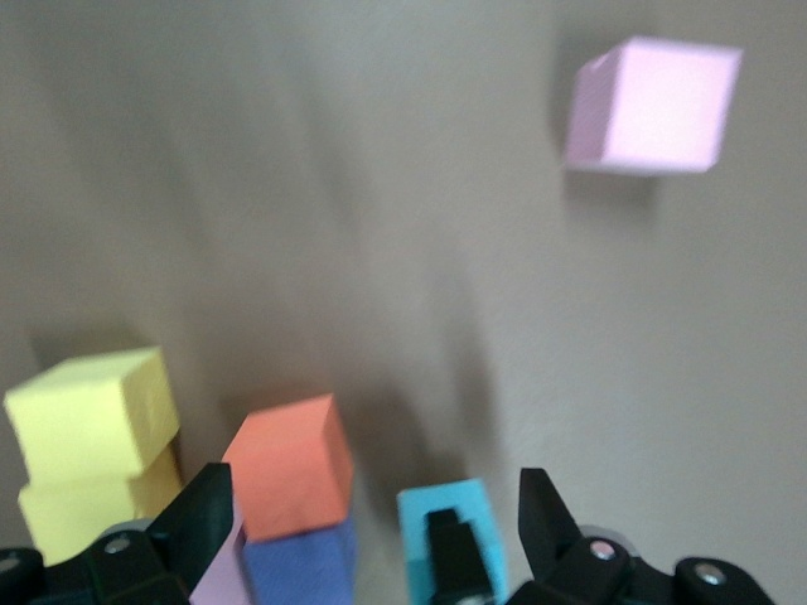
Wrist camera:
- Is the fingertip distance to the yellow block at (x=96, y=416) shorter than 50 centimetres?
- yes
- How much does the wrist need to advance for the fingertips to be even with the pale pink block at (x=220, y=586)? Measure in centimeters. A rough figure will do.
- approx. 11 centimetres
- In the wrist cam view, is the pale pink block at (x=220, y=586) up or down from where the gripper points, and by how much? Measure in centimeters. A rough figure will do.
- 11 centimetres down
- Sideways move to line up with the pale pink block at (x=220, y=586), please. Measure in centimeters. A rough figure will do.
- 10 centimetres to the left
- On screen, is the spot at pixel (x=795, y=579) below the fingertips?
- yes
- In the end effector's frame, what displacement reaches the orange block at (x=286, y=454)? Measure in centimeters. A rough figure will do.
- 6 centimetres to the left, then 3 centimetres down, then 11 centimetres forward
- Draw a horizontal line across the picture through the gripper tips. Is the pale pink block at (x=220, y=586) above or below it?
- below
